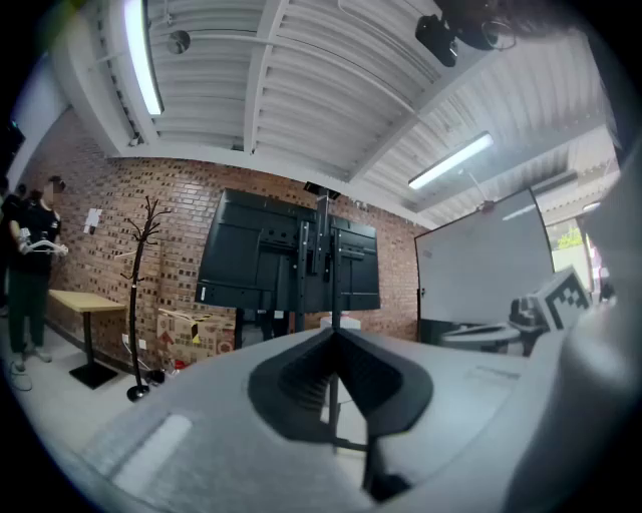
- Which is more close to camera, pixel (215, 221) or pixel (357, 336)? Tell me briefly.
- Pixel (357, 336), by the look of it.
- Which is more close to camera, pixel (199, 195) or pixel (405, 234)? Tell me briefly.
- Pixel (199, 195), by the look of it.
- Which is more close to camera, pixel (363, 314) or pixel (397, 246)? Tell me briefly.
- Pixel (363, 314), by the look of it.
- Pixel (295, 260) and pixel (357, 336): distance? Tell me briefly.
- That's roughly 2.5 ft.
- What is the true 3D distance from pixel (199, 195) to pixel (363, 314)? Tell me briefly.
- Around 7.4 ft.
- I'd like the distance from the camera to pixel (295, 260). Tell me briefly.
- I'd say 2.7 ft.
- Let me check the distance from pixel (405, 234) to pixel (215, 221). Tell me briefly.
- I get 8.8 ft.
